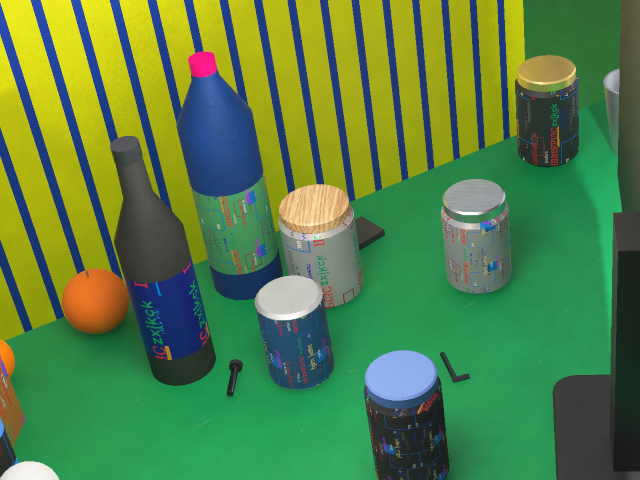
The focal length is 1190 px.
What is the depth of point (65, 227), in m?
1.814
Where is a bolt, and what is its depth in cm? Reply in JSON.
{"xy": [234, 370], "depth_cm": 134.3}
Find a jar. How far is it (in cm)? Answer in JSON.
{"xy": [547, 111], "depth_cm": 154.5}
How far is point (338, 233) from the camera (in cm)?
136.3
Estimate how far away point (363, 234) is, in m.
1.521
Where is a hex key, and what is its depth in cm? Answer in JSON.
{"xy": [451, 370], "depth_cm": 130.5}
